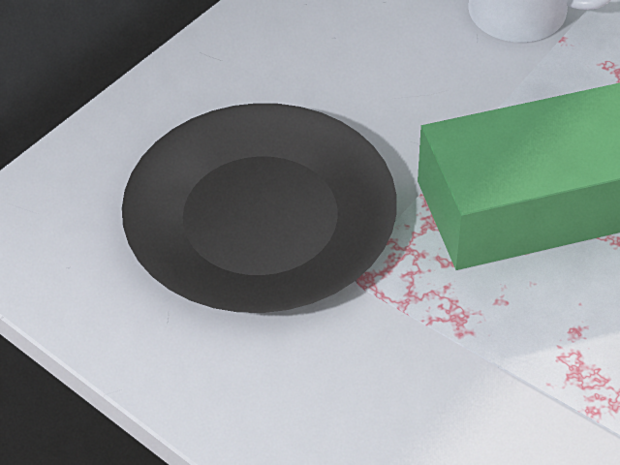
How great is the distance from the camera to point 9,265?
100.8 centimetres

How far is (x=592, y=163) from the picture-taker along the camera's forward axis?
976mm

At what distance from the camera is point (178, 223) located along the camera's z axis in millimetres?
1021

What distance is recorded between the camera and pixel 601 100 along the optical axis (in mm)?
1013

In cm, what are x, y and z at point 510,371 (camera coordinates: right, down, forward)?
(13.0, 9.1, 94.4)

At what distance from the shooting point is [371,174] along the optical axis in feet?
3.394

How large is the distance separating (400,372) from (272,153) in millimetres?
207

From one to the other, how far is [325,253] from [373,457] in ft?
0.525

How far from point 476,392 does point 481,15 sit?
1.121 feet

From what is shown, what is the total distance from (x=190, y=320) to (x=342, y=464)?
0.495 ft

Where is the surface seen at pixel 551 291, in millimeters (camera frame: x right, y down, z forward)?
(164, 40, 984)

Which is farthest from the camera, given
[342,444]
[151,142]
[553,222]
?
[151,142]

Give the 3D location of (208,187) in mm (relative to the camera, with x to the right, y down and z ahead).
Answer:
(-73, -32, 1043)

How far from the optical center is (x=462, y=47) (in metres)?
1.139

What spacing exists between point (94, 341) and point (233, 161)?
0.585 feet

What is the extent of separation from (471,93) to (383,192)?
0.136 metres

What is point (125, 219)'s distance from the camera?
100.8cm

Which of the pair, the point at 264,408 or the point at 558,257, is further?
the point at 558,257

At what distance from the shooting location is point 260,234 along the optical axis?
3.328ft

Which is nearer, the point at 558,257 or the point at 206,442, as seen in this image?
the point at 206,442

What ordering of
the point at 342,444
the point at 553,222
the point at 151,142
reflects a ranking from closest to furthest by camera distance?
the point at 342,444, the point at 553,222, the point at 151,142

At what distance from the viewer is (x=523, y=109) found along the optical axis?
100.9cm
